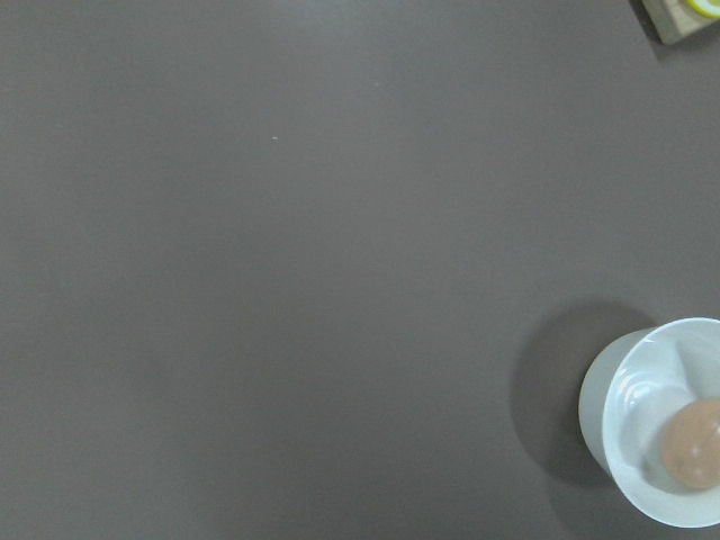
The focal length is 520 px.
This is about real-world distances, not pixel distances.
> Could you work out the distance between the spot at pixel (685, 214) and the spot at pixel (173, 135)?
roughly 32.2 centimetres
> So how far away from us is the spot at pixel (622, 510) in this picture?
33.0 centimetres.
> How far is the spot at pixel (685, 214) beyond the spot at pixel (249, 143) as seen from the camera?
About 4.6 centimetres.
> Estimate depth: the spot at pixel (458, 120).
31.6 centimetres or so.
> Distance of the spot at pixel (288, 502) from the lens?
Roughly 29.6 centimetres from the viewpoint.
